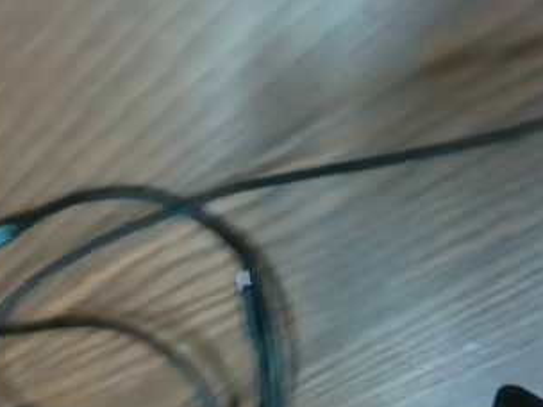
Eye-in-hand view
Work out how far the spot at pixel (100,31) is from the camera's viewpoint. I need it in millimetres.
It's about 215 millimetres away.
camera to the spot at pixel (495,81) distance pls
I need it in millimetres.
The camera is 195 millimetres from the spot at pixel (495,81).
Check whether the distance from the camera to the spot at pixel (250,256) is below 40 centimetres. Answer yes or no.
yes
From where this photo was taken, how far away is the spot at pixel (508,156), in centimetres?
It's 20.2 centimetres away.
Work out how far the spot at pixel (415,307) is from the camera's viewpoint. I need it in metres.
Around 0.228 metres.
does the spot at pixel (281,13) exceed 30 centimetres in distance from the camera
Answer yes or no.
no
